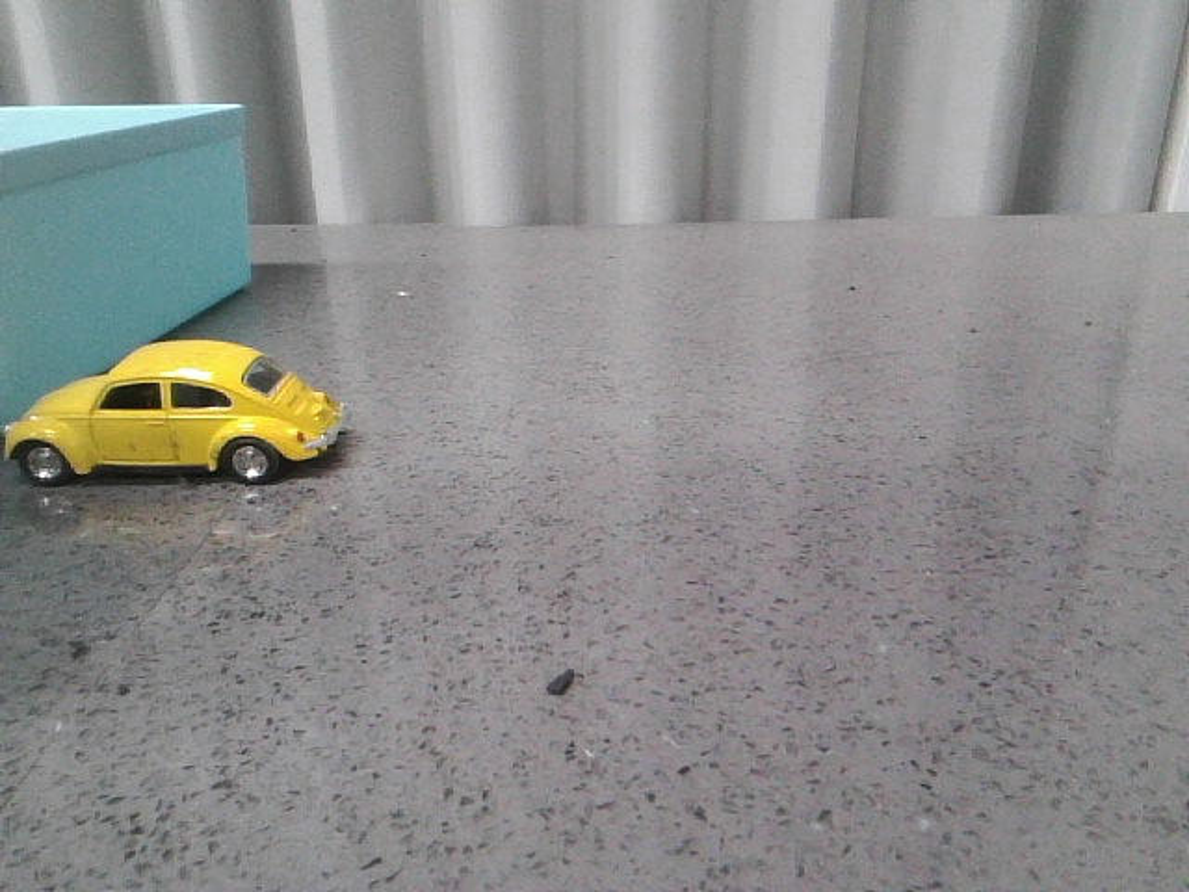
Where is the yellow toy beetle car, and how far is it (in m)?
(179, 404), 0.301 m
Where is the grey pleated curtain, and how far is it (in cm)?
(357, 110), 70.8 cm
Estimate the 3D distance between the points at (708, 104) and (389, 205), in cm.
28.0
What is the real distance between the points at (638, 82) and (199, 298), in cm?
36.8
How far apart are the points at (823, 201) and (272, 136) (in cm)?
46.6
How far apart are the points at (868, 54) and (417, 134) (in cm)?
38.1
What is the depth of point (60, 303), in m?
0.369
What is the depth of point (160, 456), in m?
0.306
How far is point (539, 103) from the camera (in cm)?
73.3
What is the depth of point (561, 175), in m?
0.770
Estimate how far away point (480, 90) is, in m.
0.685
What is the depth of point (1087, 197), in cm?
72.1
